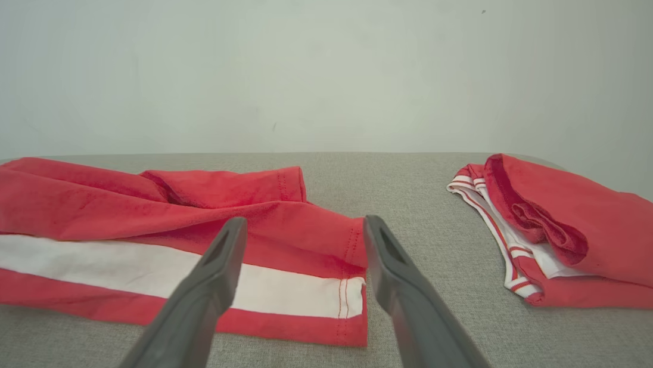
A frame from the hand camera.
Work out how far the red shorts at (112, 207) is from the camera's viewpoint. Use inches. Number only.

9

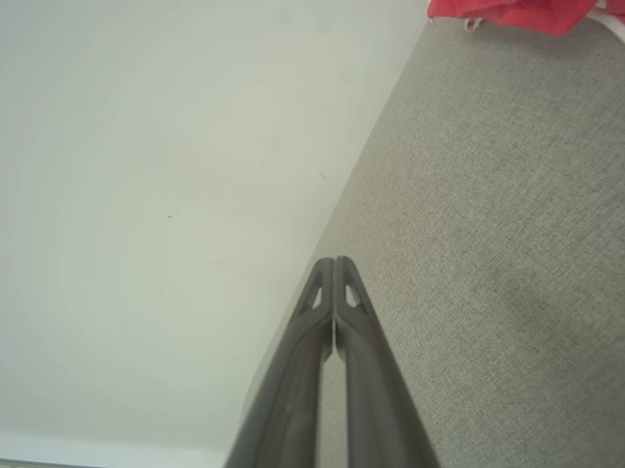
Work out how far point (504, 378) is from the camera's viewpoint. Use inches. Number only.

6

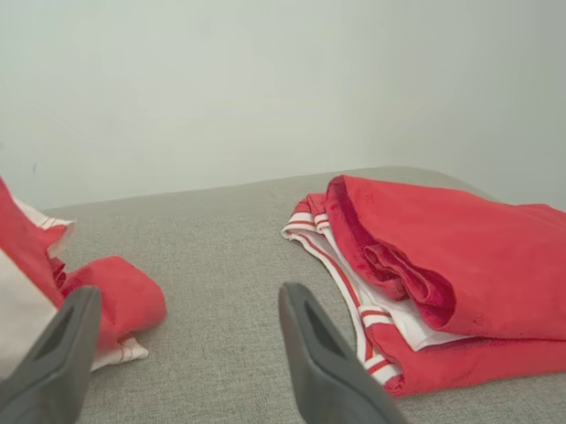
Work out how far point (443, 378) is from the camera's viewpoint. Use inches. Number only.

9

